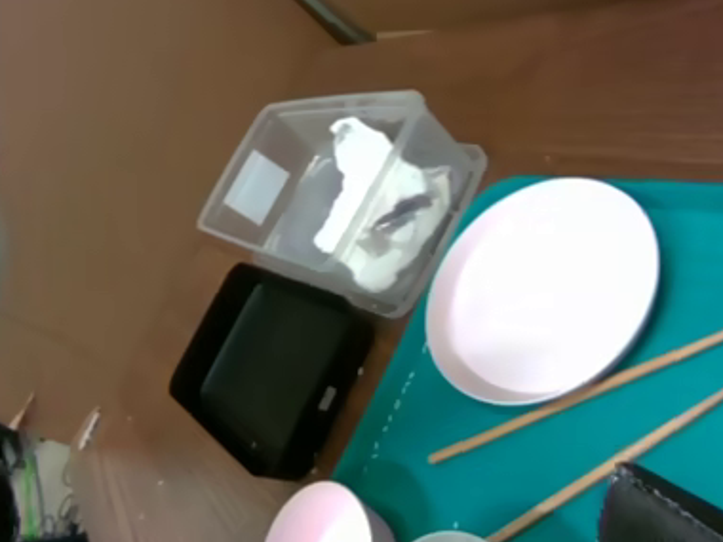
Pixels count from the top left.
Relative to the camera, the spot at (288, 495) sits at a depth of 0.572 m.
Relative to the camera, the spot at (88, 187) sits at a depth of 0.874 m.
The spot at (130, 426) sits 0.848 m from the camera.
Along the camera's viewing axis, the spot at (668, 385) is 0.394 m out.
The distance between the camera and the spot at (390, 503) comes out to 0.488 m.
A string stretched from the spot at (88, 187) to the spot at (668, 385) would measure 0.784 m.
The estimated depth of the spot at (286, 354) from the camera is 0.679 m.
